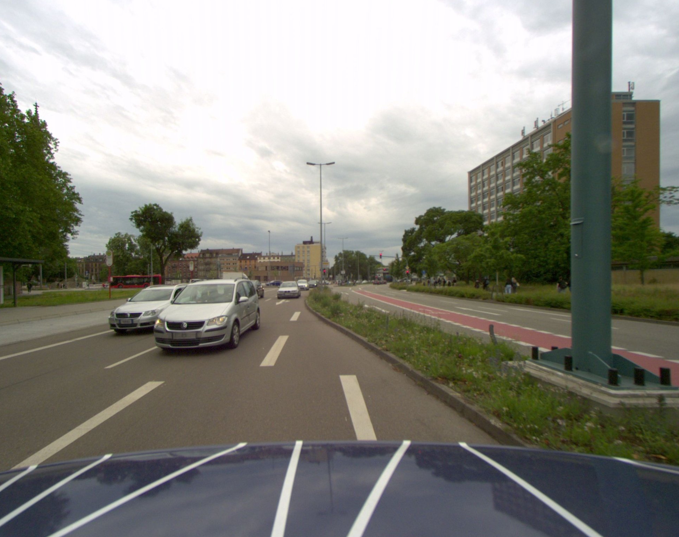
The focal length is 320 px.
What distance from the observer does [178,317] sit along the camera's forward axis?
6499 mm

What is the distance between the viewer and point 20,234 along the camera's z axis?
20498mm

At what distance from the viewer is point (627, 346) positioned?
30.3 feet

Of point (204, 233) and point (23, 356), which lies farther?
point (204, 233)

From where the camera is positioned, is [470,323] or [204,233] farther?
[204,233]

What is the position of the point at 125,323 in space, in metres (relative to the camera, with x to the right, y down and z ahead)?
(-6.39, 1.64, 8.66)

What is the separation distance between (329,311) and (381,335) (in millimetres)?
6259

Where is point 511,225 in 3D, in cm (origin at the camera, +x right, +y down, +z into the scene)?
(1752, -437, 3603)

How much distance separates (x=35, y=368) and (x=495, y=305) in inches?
1002

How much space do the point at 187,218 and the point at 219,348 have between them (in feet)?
129

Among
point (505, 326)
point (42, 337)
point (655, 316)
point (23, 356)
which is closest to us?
point (23, 356)

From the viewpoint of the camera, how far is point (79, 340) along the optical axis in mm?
8886

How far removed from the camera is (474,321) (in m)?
14.0

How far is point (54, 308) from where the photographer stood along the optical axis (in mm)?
15695

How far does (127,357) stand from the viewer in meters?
6.74

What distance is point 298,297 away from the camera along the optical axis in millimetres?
25290

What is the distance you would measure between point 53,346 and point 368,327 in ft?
30.2

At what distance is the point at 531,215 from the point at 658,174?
64.3m

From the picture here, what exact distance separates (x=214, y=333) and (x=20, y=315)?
13411mm

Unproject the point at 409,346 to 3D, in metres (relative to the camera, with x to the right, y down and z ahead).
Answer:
(1.46, 1.69, 7.07)

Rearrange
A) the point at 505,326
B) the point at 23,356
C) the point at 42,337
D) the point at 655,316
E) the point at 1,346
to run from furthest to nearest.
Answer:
the point at 655,316 > the point at 505,326 > the point at 42,337 > the point at 1,346 > the point at 23,356

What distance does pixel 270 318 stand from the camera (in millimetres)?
13106
